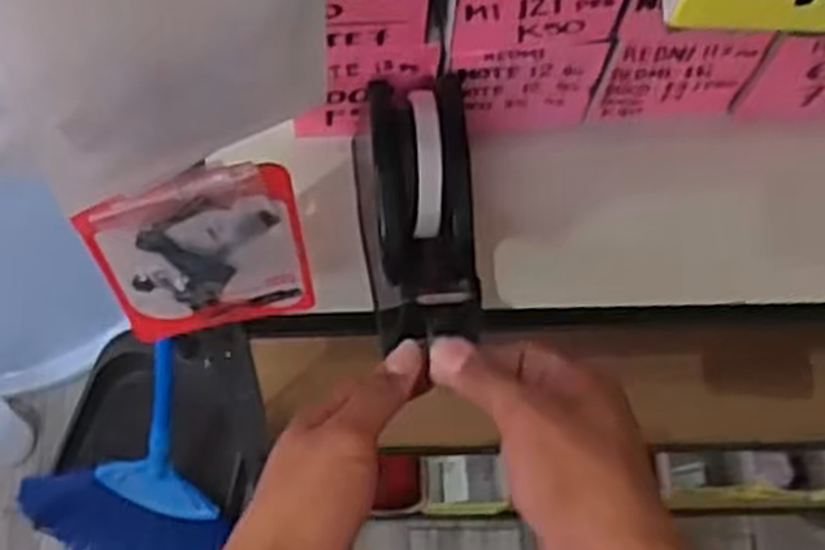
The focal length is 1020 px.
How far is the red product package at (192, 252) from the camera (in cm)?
51.8
